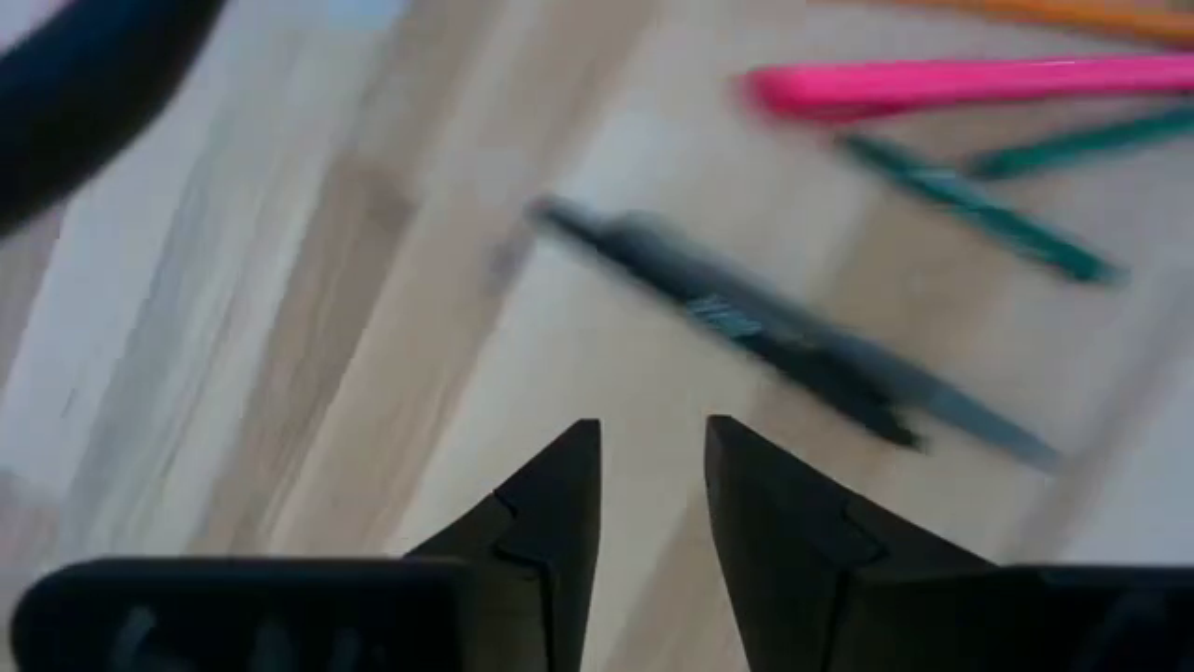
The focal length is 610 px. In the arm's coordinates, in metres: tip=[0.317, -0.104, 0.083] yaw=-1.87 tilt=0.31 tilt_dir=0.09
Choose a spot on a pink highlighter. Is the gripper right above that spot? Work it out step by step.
Pink highlighter: at (818, 92)
Going straight down, the gripper lands at: (667, 382)
Error right in the image ≈ 0.045 m
Error up in the image ≈ 0.089 m
Image right, in the arm's axes = (cos(yaw), sin(yaw)) = (cos(-1.87), sin(-1.87)) = (-0.295, -0.956)
Image up, in the arm's axes = (-sin(yaw), cos(yaw)) = (0.956, -0.295)
Move = error right × image right + error up × image up = 0.045 × (-0.295, -0.956) + 0.089 × (0.956, -0.295) = (0.072, -0.069) m
Target = tip + move = (0.317, -0.104) + (0.072, -0.069) = (0.389, -0.173) m
Length of the move = √(0.072² + (-0.069)²) = 0.100 m
Lined up (within 0.02 m)? 0.100 ≥ 0.02, so no
